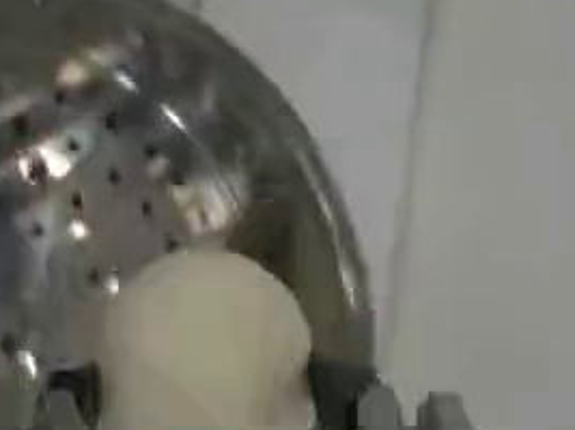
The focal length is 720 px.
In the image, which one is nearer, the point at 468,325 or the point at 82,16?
the point at 82,16

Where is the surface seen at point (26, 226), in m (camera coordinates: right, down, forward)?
(-0.120, 0.005, 0.314)

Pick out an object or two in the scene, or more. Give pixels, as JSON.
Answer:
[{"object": "cream-white round dough bun", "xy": [201, 345]}]

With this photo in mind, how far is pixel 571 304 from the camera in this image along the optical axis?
50.3 centimetres

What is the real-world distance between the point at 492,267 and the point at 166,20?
0.352 m

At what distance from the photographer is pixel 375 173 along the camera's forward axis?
640 millimetres

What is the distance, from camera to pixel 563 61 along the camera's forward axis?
1.892 ft

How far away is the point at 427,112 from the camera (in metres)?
0.677

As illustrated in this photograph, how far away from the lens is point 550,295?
518 millimetres

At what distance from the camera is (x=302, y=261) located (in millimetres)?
342

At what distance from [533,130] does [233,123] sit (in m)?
0.317

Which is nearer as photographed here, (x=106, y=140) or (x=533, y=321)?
(x=106, y=140)

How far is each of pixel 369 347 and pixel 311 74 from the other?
0.353 meters

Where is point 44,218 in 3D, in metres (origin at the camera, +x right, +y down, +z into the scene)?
(-0.113, 0.001, 0.320)

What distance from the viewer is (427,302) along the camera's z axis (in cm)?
60.1

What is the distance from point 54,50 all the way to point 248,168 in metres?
0.109

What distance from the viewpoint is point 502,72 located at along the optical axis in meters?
0.623

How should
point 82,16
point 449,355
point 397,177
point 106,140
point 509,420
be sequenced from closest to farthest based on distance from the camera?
1. point 82,16
2. point 106,140
3. point 509,420
4. point 449,355
5. point 397,177
